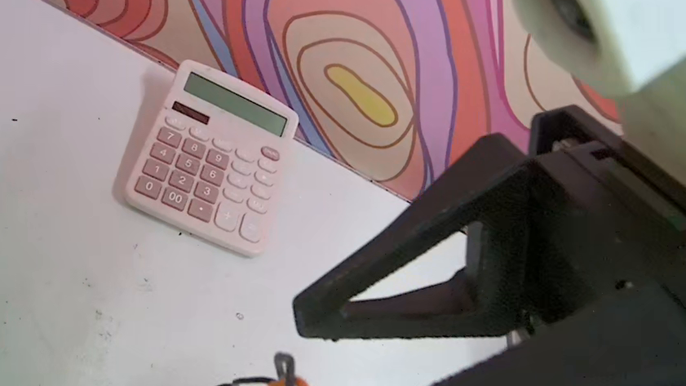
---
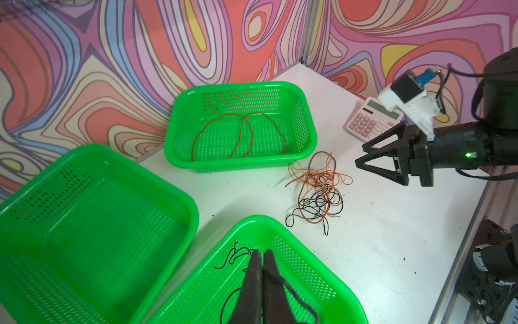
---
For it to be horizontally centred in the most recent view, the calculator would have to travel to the left.
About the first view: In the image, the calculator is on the left.
